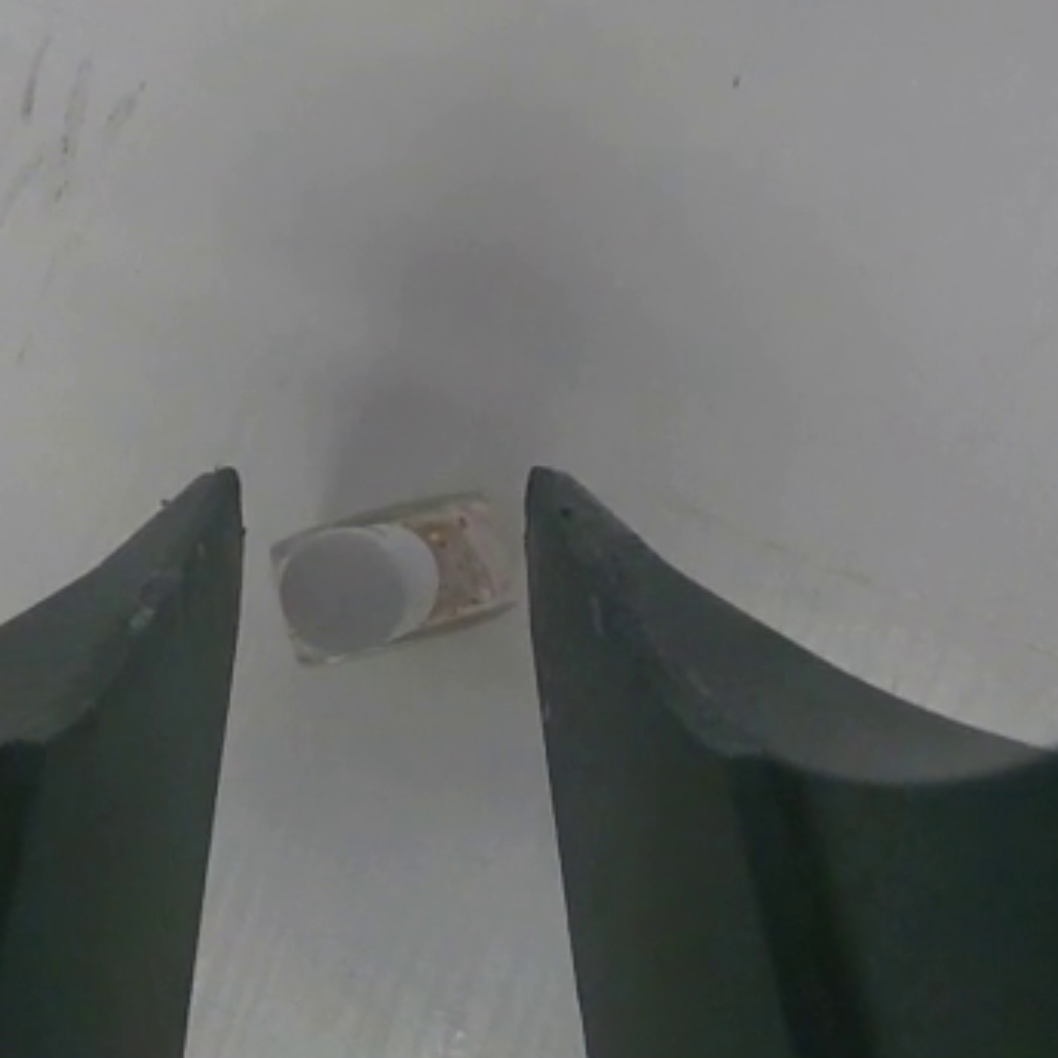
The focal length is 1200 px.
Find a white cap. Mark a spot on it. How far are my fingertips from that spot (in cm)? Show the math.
Where the fingertips would meet: at (381, 501), depth ~ 14.9 cm
White cap: at (360, 587), depth ~ 13.9 cm
Ahead = object depth - fingertip depth = 13.9 - 14.9 = -1.0 cm
Right of the fingertips ~ -0.2 cm
Down from the fingertips ~ 0.9 cm
Distance = sqrt(ahead**2 + right**2 + down**2) = sqrt((-1.0)**2 + (-0.2)**2 + 0.9**2) = 1.4 cm
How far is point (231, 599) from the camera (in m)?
0.143
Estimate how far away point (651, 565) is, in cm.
10.9
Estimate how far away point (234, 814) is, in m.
0.205
